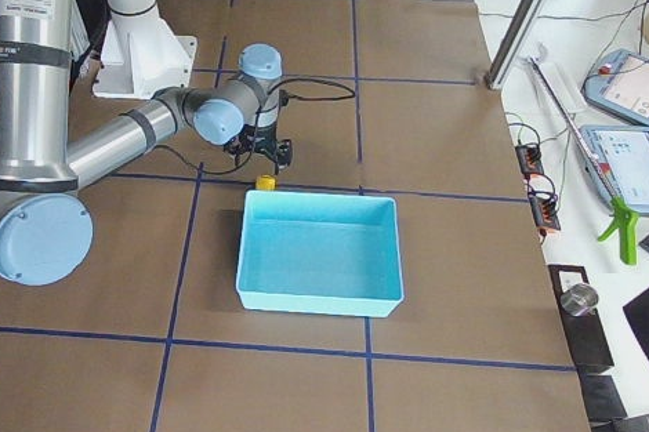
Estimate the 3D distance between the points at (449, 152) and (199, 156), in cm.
63.9
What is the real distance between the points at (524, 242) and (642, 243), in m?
0.366
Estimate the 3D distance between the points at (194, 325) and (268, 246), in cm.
23.7
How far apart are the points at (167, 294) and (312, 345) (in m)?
0.322
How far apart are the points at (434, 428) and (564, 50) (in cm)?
138.2
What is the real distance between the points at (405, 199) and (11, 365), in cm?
92.1
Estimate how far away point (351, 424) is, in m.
0.934
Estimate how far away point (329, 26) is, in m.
1.603
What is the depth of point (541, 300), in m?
1.073
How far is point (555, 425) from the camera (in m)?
0.933
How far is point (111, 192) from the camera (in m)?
1.234
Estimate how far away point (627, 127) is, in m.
1.469
